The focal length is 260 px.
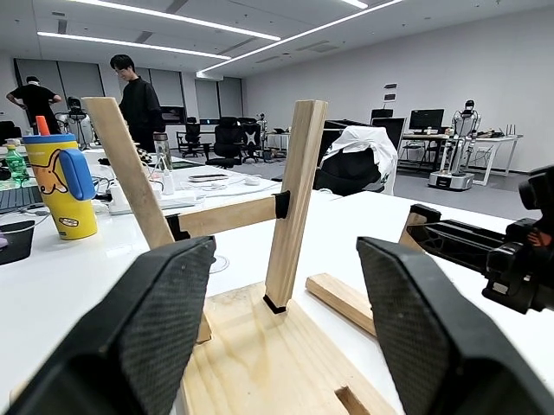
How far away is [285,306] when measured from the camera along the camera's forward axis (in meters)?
0.290

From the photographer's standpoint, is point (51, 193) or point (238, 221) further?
point (51, 193)

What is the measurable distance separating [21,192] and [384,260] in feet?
4.031

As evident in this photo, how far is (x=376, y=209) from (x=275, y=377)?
1.872ft

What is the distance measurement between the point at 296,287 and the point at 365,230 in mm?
262

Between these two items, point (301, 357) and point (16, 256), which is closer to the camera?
point (301, 357)

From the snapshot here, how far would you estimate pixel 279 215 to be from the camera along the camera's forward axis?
27.2 cm

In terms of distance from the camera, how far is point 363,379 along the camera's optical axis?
0.704ft

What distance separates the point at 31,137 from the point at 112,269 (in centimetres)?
29.6

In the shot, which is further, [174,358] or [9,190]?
[9,190]

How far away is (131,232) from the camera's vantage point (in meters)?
0.583

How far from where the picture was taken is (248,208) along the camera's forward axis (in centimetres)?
25.3

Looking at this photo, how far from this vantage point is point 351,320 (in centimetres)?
30.5

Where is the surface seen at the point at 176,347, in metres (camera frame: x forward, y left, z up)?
(0.073, 0.029, -0.033)

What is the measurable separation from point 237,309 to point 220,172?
1080 mm

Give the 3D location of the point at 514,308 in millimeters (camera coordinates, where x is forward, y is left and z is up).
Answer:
(194, -172, -61)

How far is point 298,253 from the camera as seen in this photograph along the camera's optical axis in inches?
11.15

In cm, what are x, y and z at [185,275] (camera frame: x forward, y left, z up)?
(7.8, 2.9, -1.5)

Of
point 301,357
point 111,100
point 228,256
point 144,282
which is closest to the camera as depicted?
point 144,282

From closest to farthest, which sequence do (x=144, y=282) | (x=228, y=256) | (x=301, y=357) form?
(x=144, y=282) < (x=301, y=357) < (x=228, y=256)

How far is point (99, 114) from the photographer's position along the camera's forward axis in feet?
0.567

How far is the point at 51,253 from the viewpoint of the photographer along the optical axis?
49.0cm

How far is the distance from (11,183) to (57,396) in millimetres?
1413
